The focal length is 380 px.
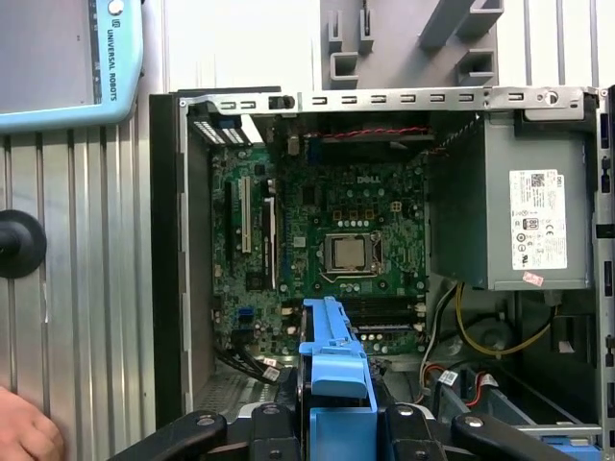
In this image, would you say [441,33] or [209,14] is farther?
[209,14]

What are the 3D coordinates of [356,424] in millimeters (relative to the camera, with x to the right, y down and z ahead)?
(16, 60, 120)

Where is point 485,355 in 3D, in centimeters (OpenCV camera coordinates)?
(20.5, 13.9, 43.4)

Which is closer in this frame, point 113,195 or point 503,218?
point 503,218

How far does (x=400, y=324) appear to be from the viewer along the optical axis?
1.411 feet

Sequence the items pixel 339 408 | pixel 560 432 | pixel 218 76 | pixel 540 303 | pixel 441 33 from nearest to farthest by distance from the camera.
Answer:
pixel 339 408 < pixel 560 432 < pixel 540 303 < pixel 441 33 < pixel 218 76

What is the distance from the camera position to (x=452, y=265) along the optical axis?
37.4 centimetres

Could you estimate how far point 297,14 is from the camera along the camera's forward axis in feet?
1.495

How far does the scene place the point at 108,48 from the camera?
16.49 inches

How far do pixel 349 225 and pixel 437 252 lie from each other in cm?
10.2

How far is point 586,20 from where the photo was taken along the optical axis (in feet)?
1.476

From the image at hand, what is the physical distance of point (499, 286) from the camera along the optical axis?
0.294 metres

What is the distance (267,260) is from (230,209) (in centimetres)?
9.9

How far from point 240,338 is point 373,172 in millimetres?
236

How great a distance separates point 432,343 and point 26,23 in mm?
595

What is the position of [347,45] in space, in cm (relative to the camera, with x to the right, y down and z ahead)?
(4.7, -22.2, 44.2)

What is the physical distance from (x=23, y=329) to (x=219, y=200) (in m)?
0.294

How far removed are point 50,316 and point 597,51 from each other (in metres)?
0.735

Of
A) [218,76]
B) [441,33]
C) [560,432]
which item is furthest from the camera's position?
[218,76]

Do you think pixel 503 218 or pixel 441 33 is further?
pixel 441 33

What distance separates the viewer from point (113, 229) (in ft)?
1.503

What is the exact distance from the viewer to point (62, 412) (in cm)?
46.1

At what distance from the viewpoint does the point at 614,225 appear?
28.4cm
